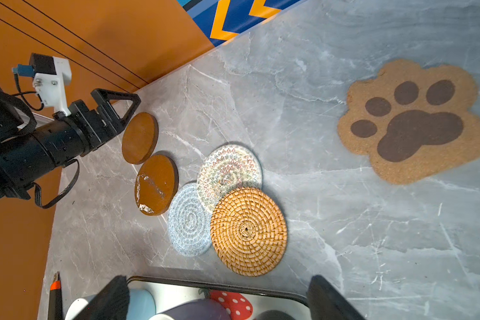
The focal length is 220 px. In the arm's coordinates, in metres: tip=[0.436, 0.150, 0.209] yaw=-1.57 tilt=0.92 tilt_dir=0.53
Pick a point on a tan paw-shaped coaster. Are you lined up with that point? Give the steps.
Tan paw-shaped coaster: pixel (409, 122)
Spot straight below the gripper: (312, 252)
Error right in the picture ≈ 0.110 m
Error up in the picture ≈ 0.121 m
Picture right, in the arm's axes = (cos(yaw), sin(yaw)) = (cos(-1.57), sin(-1.57)) = (0.001, -1.000)
Picture up, in the arm's axes = (-sin(yaw), cos(yaw)) = (1.000, 0.001)
Move = error right × picture right + error up × picture up = 0.110 × (0.001, -1.000) + 0.121 × (1.000, 0.001) = (0.121, -0.110) m
Goal = tip + move = (0.436, 0.150) + (0.121, -0.110) = (0.557, 0.040) m
Distance to move = √(0.121² + (-0.110)²) = 0.164 m
Lined up (within 0.02 m)? 0.164 ≥ 0.02, so no
